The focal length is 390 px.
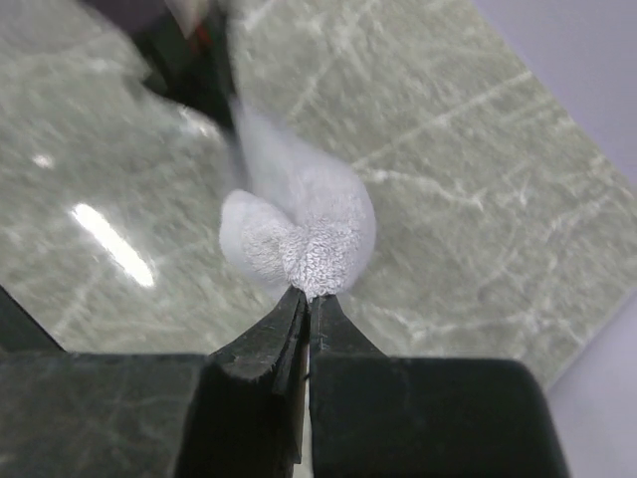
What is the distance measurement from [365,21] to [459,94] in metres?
0.16

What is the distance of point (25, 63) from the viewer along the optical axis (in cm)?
47.6

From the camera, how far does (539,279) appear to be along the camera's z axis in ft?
1.77

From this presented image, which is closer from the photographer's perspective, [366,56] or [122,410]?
[122,410]

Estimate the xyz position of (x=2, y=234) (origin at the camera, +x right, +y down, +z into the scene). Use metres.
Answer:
(-0.386, -0.003, 0.461)

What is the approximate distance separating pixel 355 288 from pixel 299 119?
0.23 meters

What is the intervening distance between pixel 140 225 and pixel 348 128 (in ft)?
0.96

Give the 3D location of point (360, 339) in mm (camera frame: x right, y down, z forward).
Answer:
(8, 23, 88)

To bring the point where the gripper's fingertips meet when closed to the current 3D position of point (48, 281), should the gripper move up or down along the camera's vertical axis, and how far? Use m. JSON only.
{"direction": "down", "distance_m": 0.035}

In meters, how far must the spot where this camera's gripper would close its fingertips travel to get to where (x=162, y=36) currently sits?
0.23

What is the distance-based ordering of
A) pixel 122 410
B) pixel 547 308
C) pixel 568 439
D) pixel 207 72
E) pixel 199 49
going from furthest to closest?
1. pixel 547 308
2. pixel 568 439
3. pixel 207 72
4. pixel 199 49
5. pixel 122 410

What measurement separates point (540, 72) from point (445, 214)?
9.82 inches

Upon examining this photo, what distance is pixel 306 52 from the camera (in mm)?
519

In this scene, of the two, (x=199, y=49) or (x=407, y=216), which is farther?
(x=407, y=216)

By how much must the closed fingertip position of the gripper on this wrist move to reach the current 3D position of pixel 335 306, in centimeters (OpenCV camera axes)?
(0.8, 0.1, -3.8)

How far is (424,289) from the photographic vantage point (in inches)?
20.46

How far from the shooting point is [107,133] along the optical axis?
483mm

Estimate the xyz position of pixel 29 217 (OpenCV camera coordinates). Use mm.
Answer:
(-358, -23, 466)

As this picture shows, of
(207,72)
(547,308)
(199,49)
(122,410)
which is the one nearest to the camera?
(122,410)

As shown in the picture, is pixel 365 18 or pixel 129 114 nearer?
pixel 129 114

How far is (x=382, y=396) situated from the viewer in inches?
1.25

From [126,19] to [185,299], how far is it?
12.46 inches

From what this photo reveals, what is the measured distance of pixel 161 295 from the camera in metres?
0.48

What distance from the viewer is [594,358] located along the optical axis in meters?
0.54

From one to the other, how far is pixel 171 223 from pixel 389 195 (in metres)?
0.28

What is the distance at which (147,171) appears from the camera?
48.6 cm

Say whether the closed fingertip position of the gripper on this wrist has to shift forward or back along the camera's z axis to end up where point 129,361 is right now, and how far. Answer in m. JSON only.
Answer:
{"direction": "back", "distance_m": 0.115}
